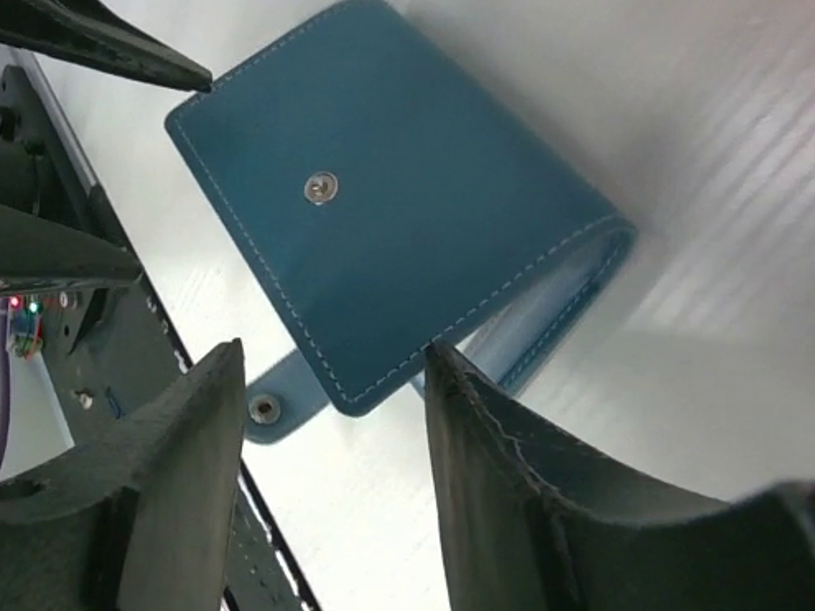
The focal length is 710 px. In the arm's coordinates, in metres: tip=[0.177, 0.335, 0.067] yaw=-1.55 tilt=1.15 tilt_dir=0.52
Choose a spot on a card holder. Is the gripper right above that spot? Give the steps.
Card holder: at (423, 234)
Spot straight below the gripper: (352, 352)
Error right in the picture ≈ 0.007 m
Error up in the picture ≈ 0.026 m
Picture right, in the arm's axes = (cos(yaw), sin(yaw)) = (cos(-1.55), sin(-1.55)) = (0.021, -1.000)
Picture up, in the arm's axes = (-sin(yaw), cos(yaw)) = (1.000, 0.021)
Move = error right × picture right + error up × picture up = 0.007 × (0.021, -1.000) + 0.026 × (1.000, 0.021) = (0.026, -0.006) m
New position = tip + move = (0.177, 0.335) + (0.026, -0.006) = (0.203, 0.329) m
Length of the move = √(0.026² + (-0.006)²) = 0.027 m
Lined up (within 0.02 m)? 0.027 ≥ 0.02, so no
